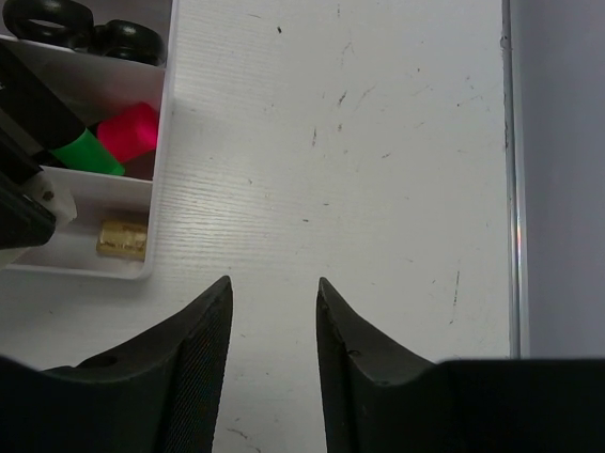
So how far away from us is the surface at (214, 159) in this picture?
Close to 31.5 cm.
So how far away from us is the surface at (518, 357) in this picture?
Close to 37.4 cm.
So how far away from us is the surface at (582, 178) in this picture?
Close to 37.8 cm.
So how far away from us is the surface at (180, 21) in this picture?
Close to 32.5 cm.
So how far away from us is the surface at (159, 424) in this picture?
Close to 6.7 cm.
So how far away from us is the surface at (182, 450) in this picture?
Close to 8.1 cm.
